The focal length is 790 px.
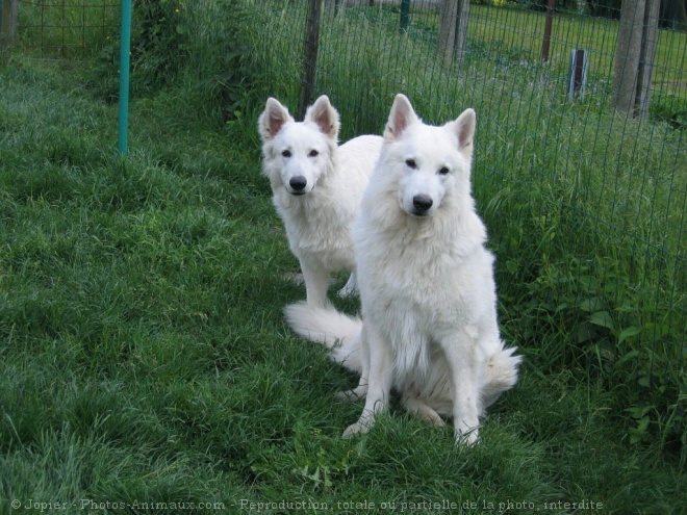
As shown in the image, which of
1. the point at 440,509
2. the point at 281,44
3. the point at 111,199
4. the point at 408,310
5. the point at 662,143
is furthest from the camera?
the point at 281,44

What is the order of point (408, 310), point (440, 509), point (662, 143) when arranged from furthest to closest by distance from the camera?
point (662, 143) > point (408, 310) > point (440, 509)

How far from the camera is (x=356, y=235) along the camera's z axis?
3.91 metres

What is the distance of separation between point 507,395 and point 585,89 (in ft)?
8.17

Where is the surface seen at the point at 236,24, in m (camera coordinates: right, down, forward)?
(-1.04, -2.28, 7.68)

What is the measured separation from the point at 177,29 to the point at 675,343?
21.2 ft

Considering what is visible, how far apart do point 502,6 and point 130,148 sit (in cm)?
309

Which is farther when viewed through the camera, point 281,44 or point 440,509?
point 281,44

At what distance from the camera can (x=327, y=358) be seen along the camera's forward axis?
13.5 ft

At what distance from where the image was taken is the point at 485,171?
5.11 metres

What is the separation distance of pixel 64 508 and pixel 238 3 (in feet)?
20.1

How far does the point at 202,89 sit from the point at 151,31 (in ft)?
5.54

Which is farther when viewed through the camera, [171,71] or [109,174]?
[171,71]

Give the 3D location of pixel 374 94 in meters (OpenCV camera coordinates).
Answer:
(0.25, -1.34, 6.46)

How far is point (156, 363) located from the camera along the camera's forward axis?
3.76 metres

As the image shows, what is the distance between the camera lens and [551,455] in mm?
3559

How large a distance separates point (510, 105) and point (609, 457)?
8.27 feet

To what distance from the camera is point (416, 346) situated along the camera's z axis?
3.68 meters

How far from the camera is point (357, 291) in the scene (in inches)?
207

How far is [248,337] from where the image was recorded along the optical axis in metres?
4.20

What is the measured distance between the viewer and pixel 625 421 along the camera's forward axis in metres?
3.87

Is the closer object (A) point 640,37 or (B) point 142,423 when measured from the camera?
(B) point 142,423

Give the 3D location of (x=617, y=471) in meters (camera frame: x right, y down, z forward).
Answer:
(1.19, 0.93, 3.41)
